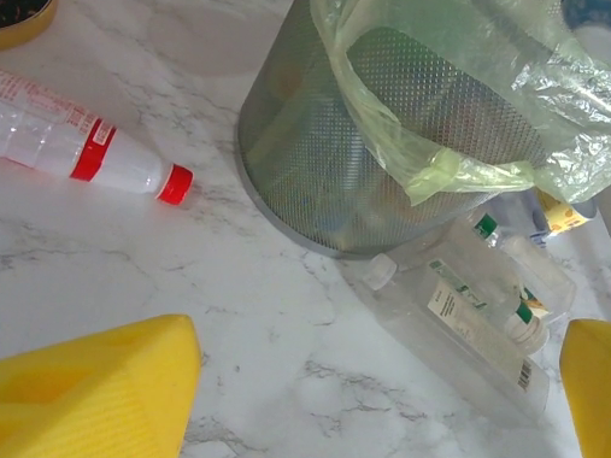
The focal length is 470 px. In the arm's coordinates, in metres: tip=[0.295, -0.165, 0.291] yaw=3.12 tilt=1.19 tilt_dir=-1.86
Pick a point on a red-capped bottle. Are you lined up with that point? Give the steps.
Red-capped bottle: pixel (76, 142)
Going straight down, the gripper lands at: (127, 447)
Offset right in the image ≈ -0.090 m
Offset up in the image ≈ 0.170 m
Image right, in the arm's axes = (cos(yaw), sin(yaw)) = (cos(3.12), sin(3.12)) = (-1.000, 0.022)
Image up, in the arm's axes = (-sin(yaw), cos(yaw)) = (-0.022, -1.000)
Move = offset right × image right + offset up × image up = -0.090 × (-1.000, 0.022) + 0.170 × (-0.022, -1.000) = (0.086, -0.172) m
Goal = tip + move = (0.295, -0.165) + (0.086, -0.172) = (0.381, -0.337) m
Distance to move = √(0.086² + (-0.172)²) = 0.192 m
Lined up (within 0.02 m)? 0.192 ≥ 0.02, so no
